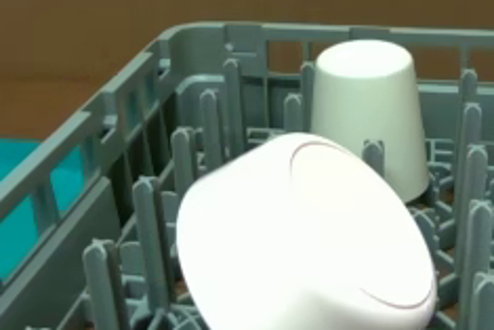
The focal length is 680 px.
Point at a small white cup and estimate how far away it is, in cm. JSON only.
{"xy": [364, 110], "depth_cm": 39.0}
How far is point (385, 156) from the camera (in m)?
0.398
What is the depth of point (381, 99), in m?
0.388
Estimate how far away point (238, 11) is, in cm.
63.0
